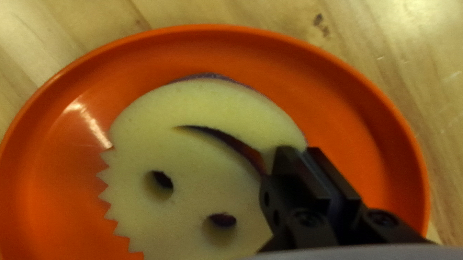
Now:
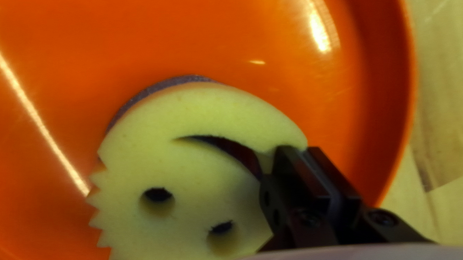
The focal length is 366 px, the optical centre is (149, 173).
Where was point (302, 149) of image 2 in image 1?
on the gripper
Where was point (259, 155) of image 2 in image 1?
moved
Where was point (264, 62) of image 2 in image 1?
hidden
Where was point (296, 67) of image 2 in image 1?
hidden
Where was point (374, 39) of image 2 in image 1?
[391, 155]
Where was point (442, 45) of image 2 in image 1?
[457, 150]
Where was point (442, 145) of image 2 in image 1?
out of view
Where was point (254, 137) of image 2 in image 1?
moved
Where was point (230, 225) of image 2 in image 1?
moved
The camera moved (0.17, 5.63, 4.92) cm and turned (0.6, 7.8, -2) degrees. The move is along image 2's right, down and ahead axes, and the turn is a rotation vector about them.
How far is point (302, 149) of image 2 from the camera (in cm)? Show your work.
In image 1: it moves with the camera, so can't triangulate
Depth by eye ≈ 14.5 cm
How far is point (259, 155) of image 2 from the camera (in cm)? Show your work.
In image 1: it moved, so can't triangulate
Depth by eye ≈ 15.0 cm
